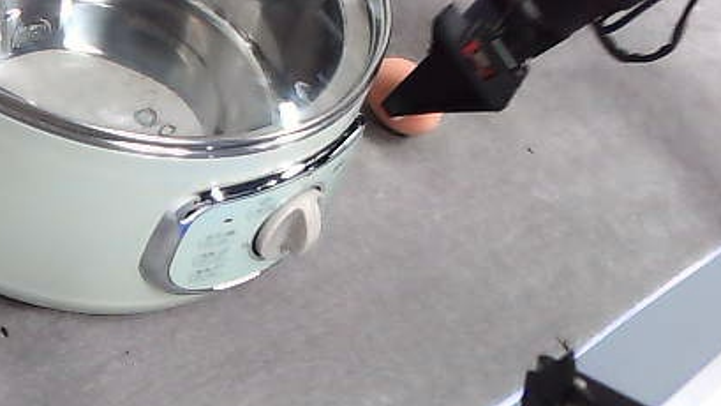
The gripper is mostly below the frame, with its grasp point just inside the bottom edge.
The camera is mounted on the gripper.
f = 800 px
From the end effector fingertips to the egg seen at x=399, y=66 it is 42 centimetres.
